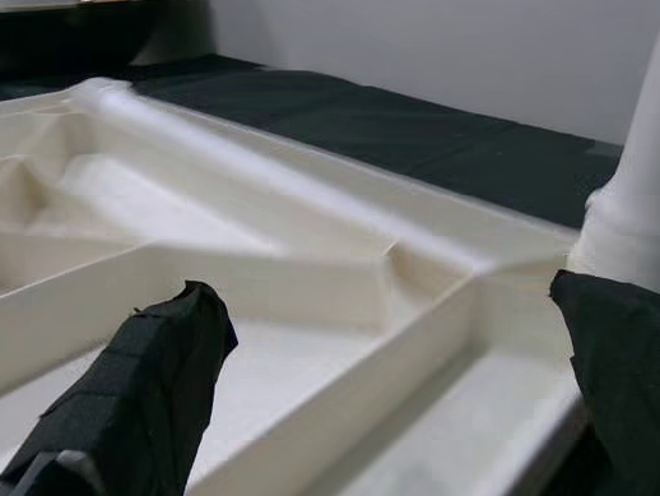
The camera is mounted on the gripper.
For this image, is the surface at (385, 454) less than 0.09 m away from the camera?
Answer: no
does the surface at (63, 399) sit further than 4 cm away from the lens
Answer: yes
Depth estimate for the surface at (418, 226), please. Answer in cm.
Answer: approx. 25.6 cm
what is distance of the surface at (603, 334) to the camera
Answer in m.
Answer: approx. 0.083 m
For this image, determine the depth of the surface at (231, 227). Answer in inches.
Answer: approx. 12.5 in
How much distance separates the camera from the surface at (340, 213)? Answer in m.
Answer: approx. 0.284 m
